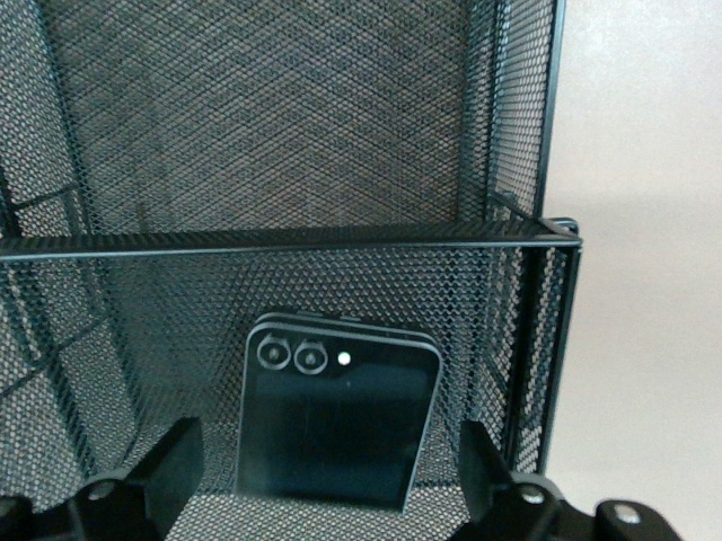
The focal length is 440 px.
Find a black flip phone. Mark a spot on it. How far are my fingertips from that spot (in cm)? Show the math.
Where the fingertips would meet: pixel (335, 431), depth ~ 16.4 cm
Black flip phone: pixel (335, 420), depth ~ 17.4 cm
Ahead = object depth - fingertip depth = 17.4 - 16.4 = 1.0 cm
Right of the fingertips ~ 0.0 cm
Down from the fingertips ~ 0.0 cm
Straight-line distance = sqrt(ahead**2 + right**2 + down**2) = sqrt(1.0**2 + 0.0**2 + 0.0**2) = 1.0 cm
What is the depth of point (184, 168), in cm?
26.8
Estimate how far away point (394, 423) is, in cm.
17.5
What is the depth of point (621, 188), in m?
0.286
